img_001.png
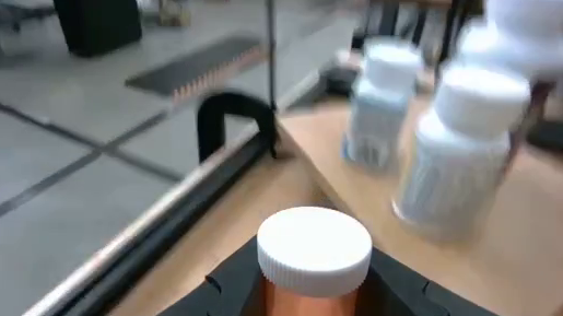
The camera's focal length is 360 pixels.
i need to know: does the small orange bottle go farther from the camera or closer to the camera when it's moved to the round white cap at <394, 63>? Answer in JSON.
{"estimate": "farther"}

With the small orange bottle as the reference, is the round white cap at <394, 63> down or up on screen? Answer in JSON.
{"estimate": "up"}

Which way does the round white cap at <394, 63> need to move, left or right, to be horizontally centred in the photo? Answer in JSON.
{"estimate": "left"}

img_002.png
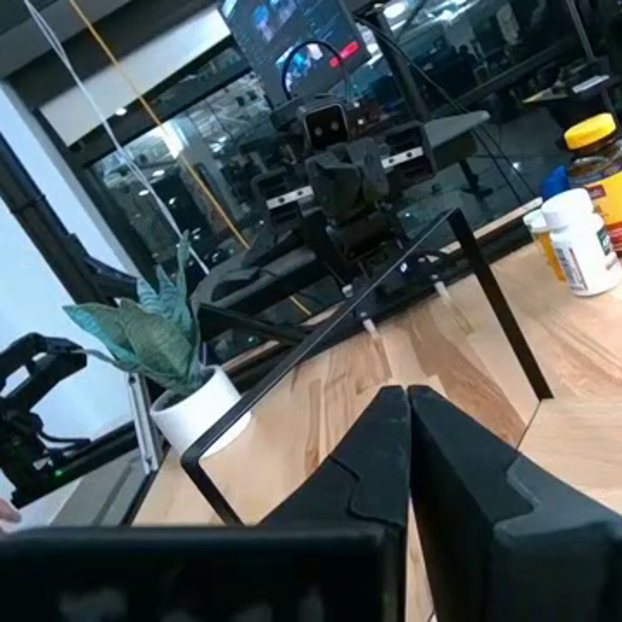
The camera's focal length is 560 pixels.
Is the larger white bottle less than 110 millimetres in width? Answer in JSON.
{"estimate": true}

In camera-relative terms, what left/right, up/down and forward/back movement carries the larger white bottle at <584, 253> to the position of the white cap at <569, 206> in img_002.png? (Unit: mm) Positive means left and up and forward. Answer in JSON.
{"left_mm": 14, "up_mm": 43, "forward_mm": 0}

